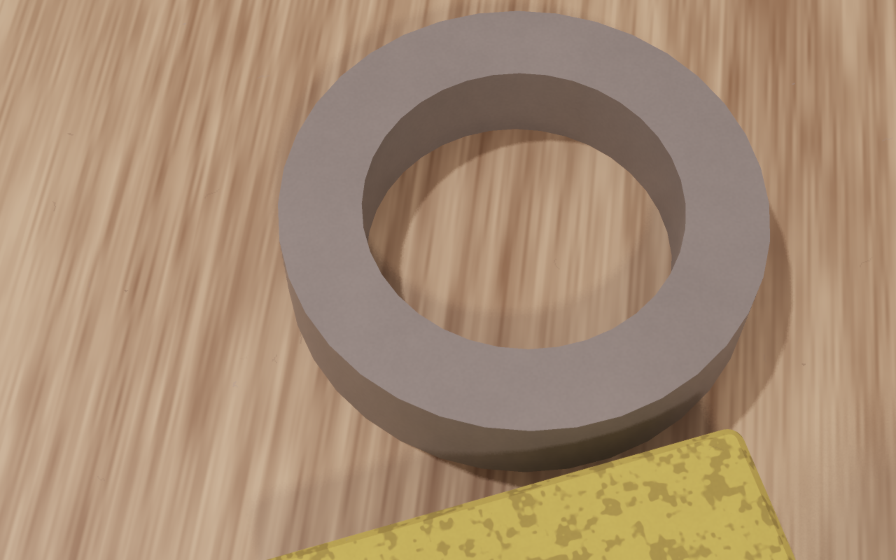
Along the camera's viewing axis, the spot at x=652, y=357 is 0.324 m out.
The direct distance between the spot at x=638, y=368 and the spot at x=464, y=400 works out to 0.039 m.
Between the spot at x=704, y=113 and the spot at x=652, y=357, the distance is 0.068 m.
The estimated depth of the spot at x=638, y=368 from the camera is 0.323 m.
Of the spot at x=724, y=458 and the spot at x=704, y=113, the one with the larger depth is the spot at x=704, y=113.
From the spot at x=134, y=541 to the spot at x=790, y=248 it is 0.173 m.
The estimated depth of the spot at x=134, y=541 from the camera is 0.328 m.
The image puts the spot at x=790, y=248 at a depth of 0.365 m.
